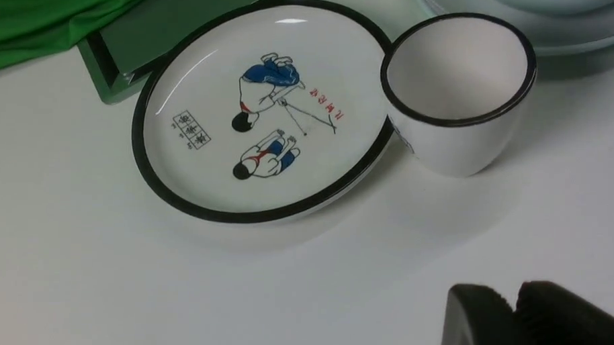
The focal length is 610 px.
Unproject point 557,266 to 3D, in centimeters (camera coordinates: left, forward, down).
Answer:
(-13.5, 33.8, 5.1)

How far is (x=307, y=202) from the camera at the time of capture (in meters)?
0.362

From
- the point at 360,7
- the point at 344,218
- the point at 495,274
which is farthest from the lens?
the point at 360,7

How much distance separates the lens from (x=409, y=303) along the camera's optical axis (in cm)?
34.2

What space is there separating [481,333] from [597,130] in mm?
317

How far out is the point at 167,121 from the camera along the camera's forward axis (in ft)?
1.423

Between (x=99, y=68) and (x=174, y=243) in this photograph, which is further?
(x=99, y=68)

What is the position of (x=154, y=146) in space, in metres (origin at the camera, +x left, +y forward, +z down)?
(0.106, 0.417, -0.018)

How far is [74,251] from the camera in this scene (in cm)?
40.5

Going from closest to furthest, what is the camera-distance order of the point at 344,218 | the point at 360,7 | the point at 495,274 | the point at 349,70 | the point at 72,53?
the point at 495,274 → the point at 344,218 → the point at 349,70 → the point at 360,7 → the point at 72,53

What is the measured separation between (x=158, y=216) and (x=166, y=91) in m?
0.096

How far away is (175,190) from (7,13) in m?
0.253

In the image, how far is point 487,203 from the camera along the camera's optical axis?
365 mm

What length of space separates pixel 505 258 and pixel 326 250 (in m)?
0.101

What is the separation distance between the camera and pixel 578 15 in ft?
1.262

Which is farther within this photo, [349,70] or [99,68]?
[99,68]

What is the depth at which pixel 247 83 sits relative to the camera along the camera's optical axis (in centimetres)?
44.1

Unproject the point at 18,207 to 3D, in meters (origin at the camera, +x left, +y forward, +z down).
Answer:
(0.213, 0.436, 0.026)

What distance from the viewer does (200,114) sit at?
1.427 ft

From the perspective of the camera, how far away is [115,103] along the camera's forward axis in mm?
471

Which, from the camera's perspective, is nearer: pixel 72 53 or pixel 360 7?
pixel 360 7

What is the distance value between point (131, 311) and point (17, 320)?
0.081m

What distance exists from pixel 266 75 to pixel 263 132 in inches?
2.01
